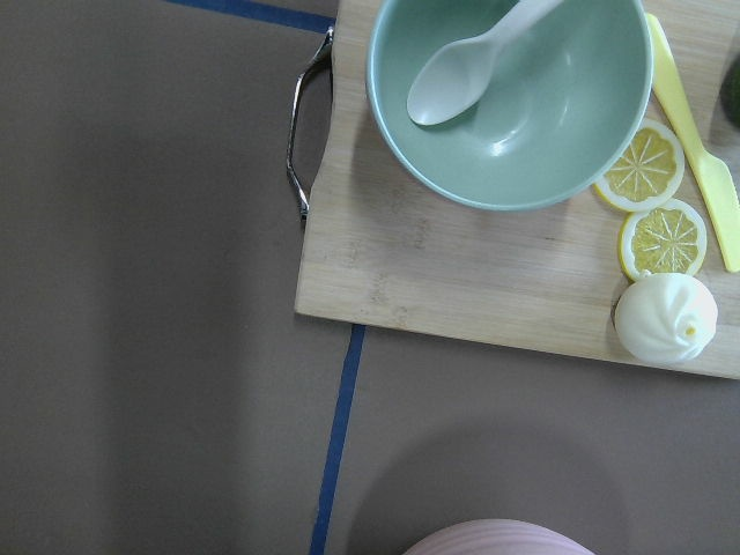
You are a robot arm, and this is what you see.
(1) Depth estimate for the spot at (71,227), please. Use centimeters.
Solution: Roughly 33.0 cm.
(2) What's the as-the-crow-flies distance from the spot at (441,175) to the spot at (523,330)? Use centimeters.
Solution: Roughly 12.8 cm.
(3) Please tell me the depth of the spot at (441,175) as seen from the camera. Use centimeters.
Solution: Estimated at 27.8 cm.
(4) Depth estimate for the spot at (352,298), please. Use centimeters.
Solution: It's about 33.7 cm away.
